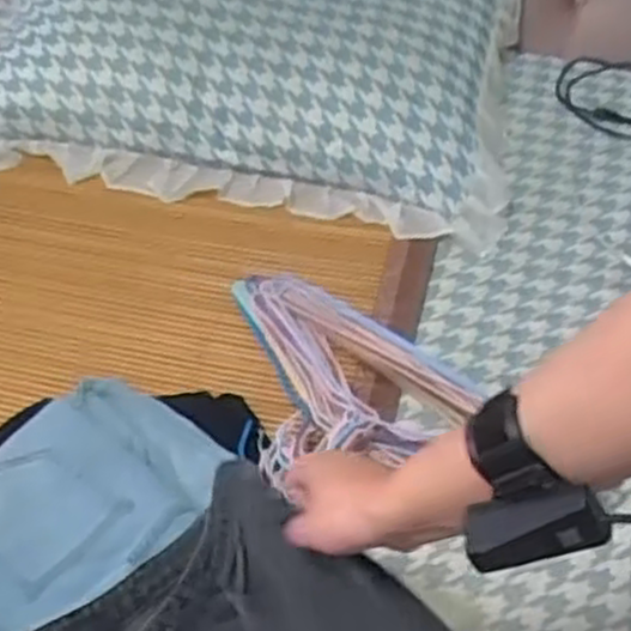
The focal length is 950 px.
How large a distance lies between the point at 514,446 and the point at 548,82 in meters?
1.03

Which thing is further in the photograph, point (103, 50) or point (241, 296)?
point (103, 50)

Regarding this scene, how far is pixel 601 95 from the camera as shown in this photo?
4.578ft

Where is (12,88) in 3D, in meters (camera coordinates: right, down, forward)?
(-0.406, -0.305, 1.269)

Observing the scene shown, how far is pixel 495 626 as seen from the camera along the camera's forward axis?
2.784 feet

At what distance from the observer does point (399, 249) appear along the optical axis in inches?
46.51

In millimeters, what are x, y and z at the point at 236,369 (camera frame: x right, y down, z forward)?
(-88, 60, 1056)

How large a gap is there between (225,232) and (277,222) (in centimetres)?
6.9

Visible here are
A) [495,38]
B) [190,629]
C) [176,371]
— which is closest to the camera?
[190,629]

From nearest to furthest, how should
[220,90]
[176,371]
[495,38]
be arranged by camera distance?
1. [176,371]
2. [220,90]
3. [495,38]

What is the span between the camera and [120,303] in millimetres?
1131

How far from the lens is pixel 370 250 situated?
3.912ft

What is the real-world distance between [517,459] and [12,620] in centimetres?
50.4

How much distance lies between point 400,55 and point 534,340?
1.396ft

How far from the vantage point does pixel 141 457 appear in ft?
2.97

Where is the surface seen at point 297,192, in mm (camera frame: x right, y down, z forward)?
(-24, -160, 1250)

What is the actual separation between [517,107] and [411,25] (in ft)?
0.64

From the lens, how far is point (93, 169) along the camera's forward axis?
127.3 cm

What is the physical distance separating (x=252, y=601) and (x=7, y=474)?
283 mm

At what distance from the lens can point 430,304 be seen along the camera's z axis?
1.13 meters

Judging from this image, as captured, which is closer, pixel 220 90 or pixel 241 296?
pixel 241 296

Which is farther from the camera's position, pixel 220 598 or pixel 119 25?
pixel 119 25

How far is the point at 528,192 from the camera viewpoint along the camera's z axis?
1.26 metres
